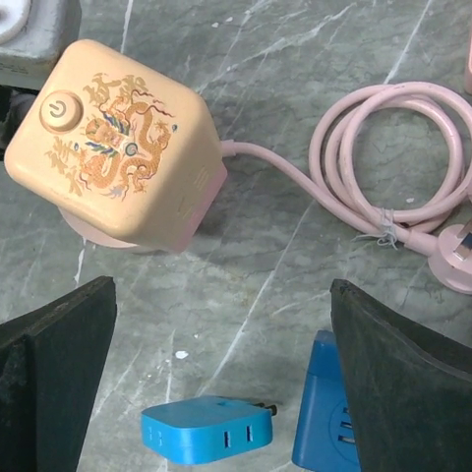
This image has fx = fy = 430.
- To keep a tool well away from the small blue plug at (206, 429), on which side of the cream cube socket at (113, 147) should it wait, left or right in the image?
a) left
b) right
- a
- To set a cup at the far left of the pair in the image, next to which object should it go, the small blue plug at (206, 429) or the cream cube socket at (113, 147)?
a) the cream cube socket
b) the small blue plug
- a
